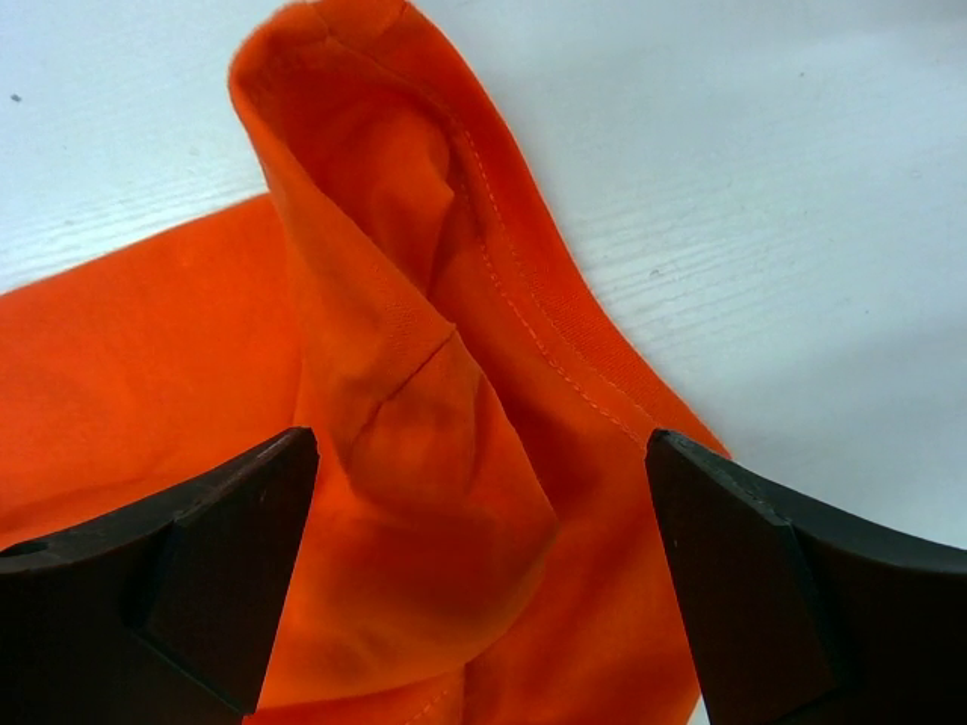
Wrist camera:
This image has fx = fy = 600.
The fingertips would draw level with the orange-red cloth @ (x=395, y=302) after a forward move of 1 inch.
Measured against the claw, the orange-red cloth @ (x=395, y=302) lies left.
